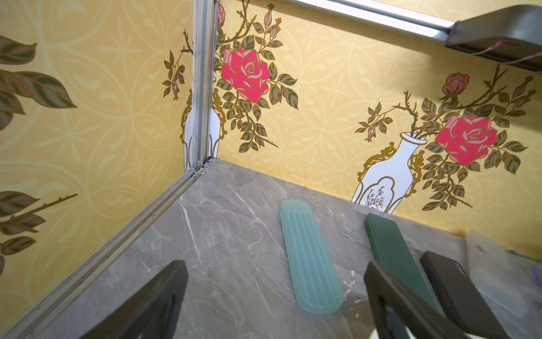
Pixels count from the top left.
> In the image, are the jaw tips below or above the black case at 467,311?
Above.
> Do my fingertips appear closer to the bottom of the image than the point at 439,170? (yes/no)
Yes.
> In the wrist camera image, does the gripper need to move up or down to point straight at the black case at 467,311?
Down.
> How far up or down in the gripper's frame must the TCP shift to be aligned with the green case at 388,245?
227 mm down.
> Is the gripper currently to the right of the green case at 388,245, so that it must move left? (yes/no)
No.
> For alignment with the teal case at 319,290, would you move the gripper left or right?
Right.
